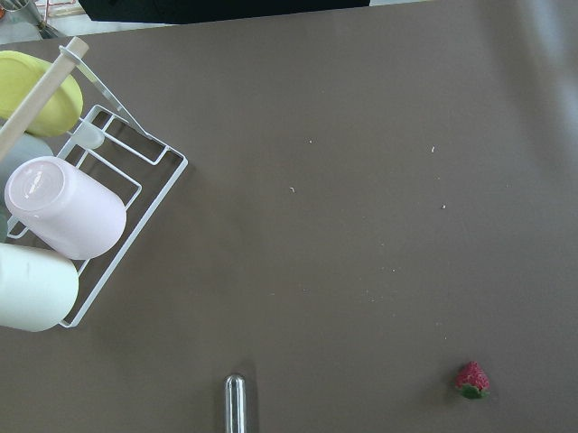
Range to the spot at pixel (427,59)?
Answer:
approximately 526 mm
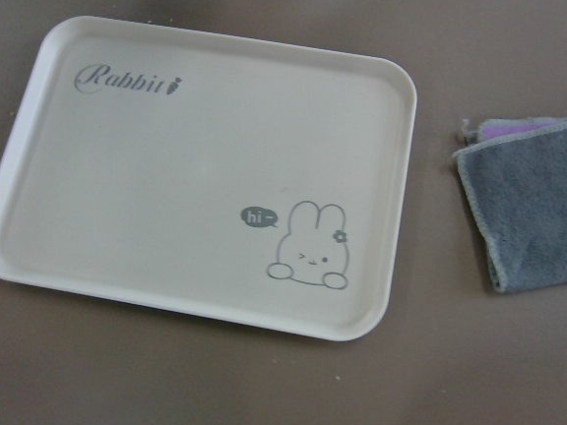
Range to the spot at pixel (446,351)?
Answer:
approximately 322 mm
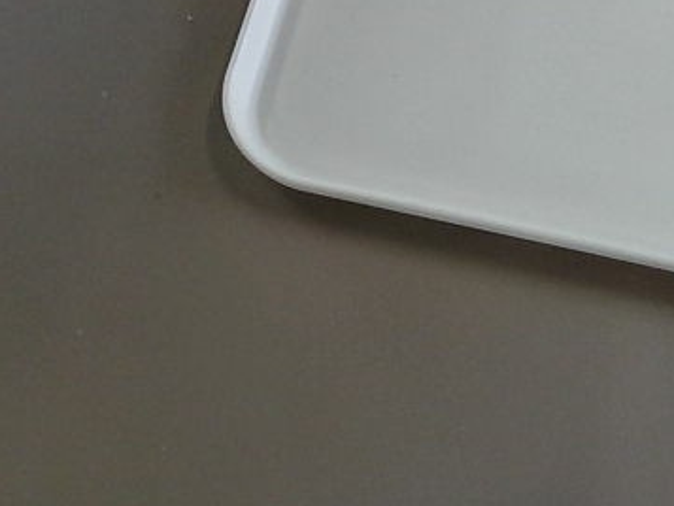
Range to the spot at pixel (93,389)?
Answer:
approximately 275 mm
